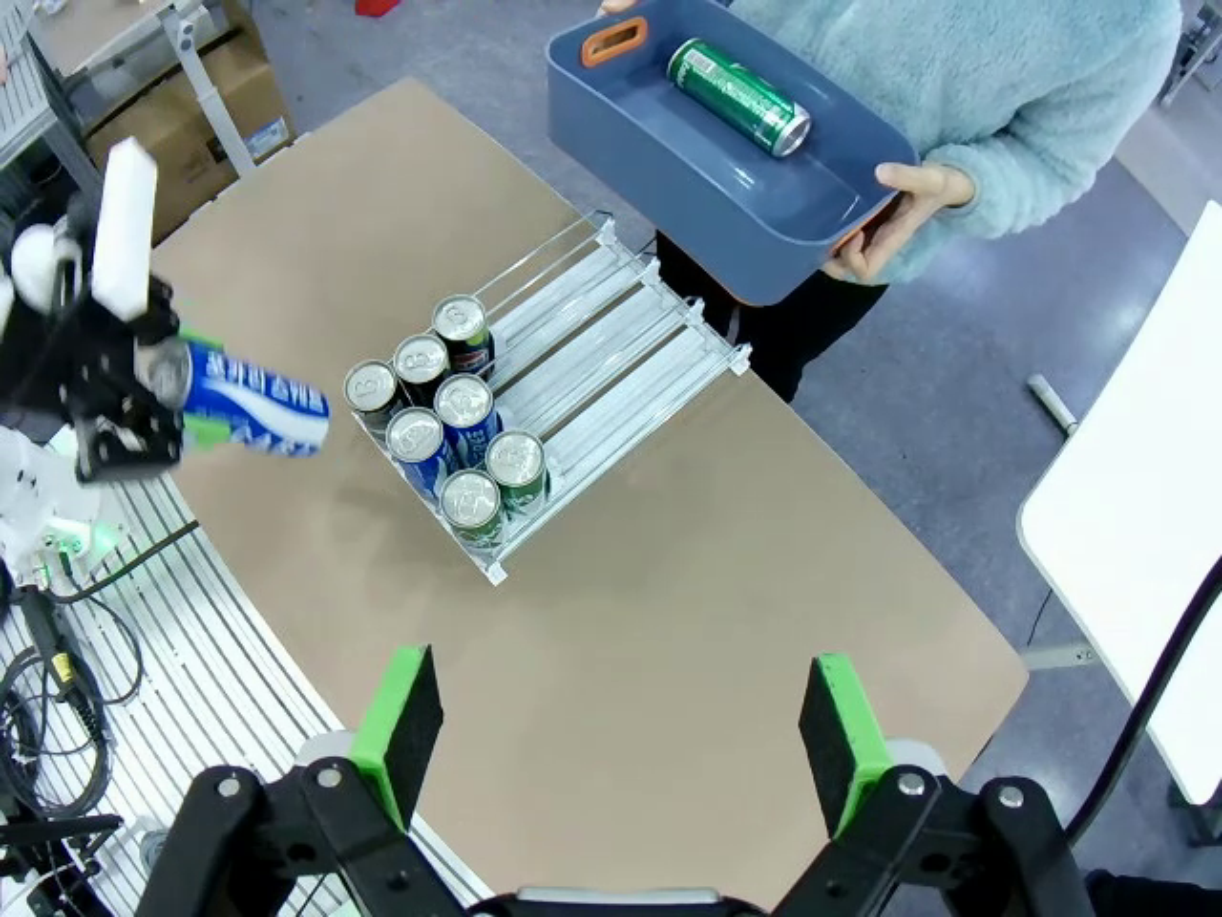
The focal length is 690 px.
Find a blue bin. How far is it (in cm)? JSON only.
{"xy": [757, 253], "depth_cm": 50.4}
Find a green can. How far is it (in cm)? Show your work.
Pixel: (516, 463)
Endpoints: (494, 477), (544, 467)
Apparent span = √((544 − 494)² + (477 − 467)²) = 51 px
True span ≈ 4.4 cm
Depth = focal length × true span / apparent span = 690 × 4.4 / 51 = 59.5 cm
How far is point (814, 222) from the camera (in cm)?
58.4
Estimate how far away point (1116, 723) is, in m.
1.559
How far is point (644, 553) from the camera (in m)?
0.711
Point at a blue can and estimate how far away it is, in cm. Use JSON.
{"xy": [417, 444], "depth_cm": 58.2}
